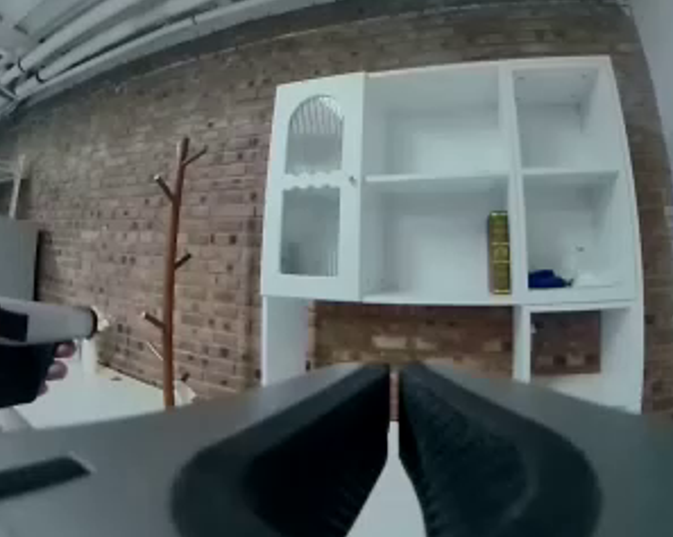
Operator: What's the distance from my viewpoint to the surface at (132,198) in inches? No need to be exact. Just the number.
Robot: 68
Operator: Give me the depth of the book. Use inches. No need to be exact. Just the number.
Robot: 33
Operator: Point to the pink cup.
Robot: not in the image
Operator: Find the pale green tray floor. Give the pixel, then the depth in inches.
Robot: not found
